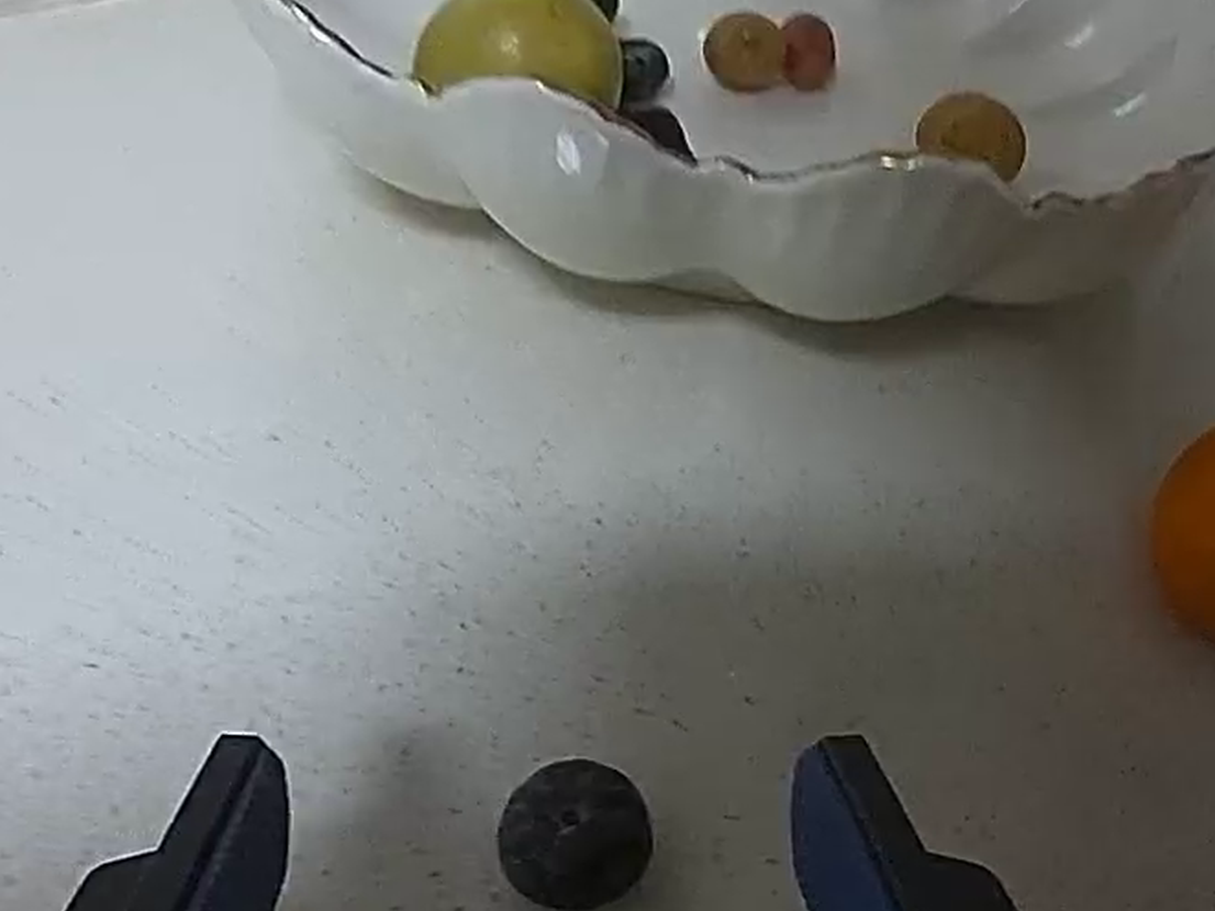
- If a grayscale depth render shows close things white and distant things black, which would be blacker, the yellow-green fruit near [520, 35] or the small dark fruit near [575, 834]?
A. the yellow-green fruit B. the small dark fruit
- A
- If the camera were level and pointing due north, would the white scalloped bowl near [1103, 252] be toward the west or east?
A. west B. east
- B
- Is it true that the small dark fruit near [575, 834] is closer to the camera than the yellow-green fruit near [520, 35]?
A. no B. yes
- B
